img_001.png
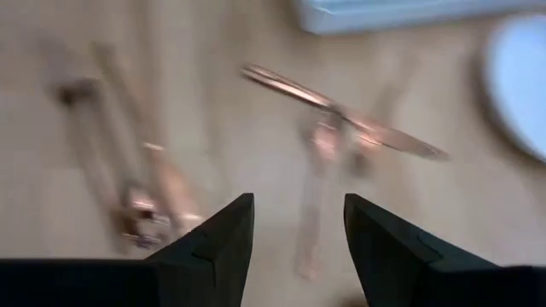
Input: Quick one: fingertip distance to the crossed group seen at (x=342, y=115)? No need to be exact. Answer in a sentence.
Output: The Euclidean distance from the gripper fingertips to the crossed group seen at (x=342, y=115) is 8 inches.
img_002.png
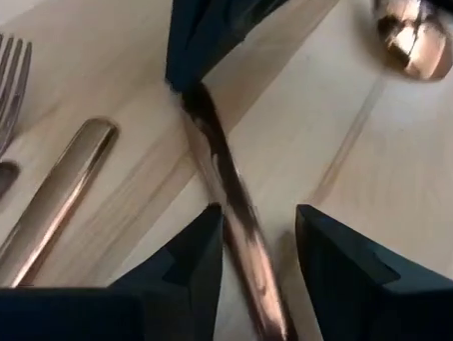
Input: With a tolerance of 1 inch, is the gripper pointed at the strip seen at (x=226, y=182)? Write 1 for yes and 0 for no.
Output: 1
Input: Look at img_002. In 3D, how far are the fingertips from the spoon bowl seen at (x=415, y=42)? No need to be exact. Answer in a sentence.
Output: Measured at the fingertips, my distance to the spoon bowl seen at (x=415, y=42) is 5 inches.
